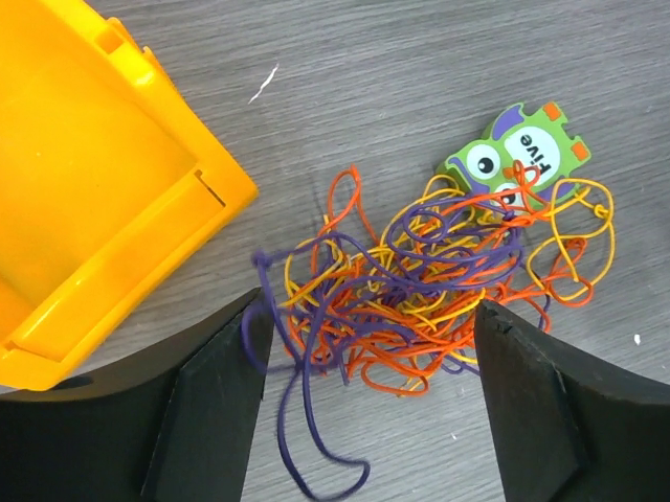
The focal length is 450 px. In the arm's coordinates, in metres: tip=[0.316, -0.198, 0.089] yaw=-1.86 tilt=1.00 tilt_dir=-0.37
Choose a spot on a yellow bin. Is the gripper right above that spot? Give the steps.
Yellow bin: at (93, 183)
Going straight down, the gripper lands at: (358, 307)
Error right in the picture ≈ -0.125 m
Error up in the picture ≈ 0.058 m
Picture right, in the arm's axes = (cos(yaw), sin(yaw)) = (cos(-1.86), sin(-1.86)) = (-0.285, -0.958)
Picture up, in the arm's axes = (-sin(yaw), cos(yaw)) = (0.958, -0.285)
Move = error right × picture right + error up × picture up = -0.125 × (-0.285, -0.958) + 0.058 × (0.958, -0.285) = (0.091, 0.103) m
New position = tip + move = (0.316, -0.198) + (0.091, 0.103) = (0.407, -0.095) m
Length of the move = √(0.091² + 0.103²) = 0.137 m
Lined up (within 0.02 m)? 0.137 ≥ 0.02, so no
